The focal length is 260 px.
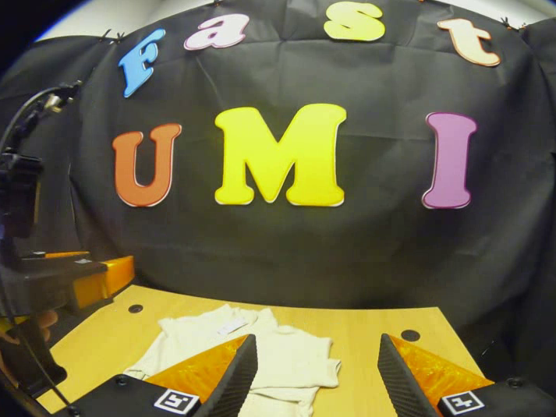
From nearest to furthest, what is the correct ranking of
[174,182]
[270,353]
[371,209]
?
[270,353] → [371,209] → [174,182]

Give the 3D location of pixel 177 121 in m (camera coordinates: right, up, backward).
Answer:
(-0.351, 0.342, -0.760)

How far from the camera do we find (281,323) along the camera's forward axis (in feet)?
2.171

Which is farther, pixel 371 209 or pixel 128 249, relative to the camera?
pixel 128 249

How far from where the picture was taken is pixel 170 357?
496 millimetres

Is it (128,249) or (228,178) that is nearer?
(228,178)

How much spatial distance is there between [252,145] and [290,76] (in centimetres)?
27.3

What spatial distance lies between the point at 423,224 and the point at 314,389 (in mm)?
569

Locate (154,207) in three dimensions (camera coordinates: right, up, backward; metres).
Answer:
(-0.445, 0.016, -0.817)

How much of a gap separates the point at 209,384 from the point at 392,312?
749 millimetres

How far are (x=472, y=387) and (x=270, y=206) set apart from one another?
685 millimetres

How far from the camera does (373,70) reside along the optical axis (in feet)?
1.997

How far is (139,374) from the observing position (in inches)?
15.99

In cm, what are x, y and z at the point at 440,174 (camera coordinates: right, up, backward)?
(44.6, 12.5, -59.0)

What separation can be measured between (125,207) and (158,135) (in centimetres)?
33.4

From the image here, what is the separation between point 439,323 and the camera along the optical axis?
545 millimetres

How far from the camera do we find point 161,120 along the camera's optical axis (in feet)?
2.538

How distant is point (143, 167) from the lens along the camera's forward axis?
811 millimetres

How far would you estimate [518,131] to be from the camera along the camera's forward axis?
19.42 inches

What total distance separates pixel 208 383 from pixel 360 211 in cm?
64.2

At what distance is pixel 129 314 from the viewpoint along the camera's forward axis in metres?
0.693

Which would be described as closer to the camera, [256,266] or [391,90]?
[391,90]

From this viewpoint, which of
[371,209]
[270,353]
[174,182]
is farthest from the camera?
[174,182]
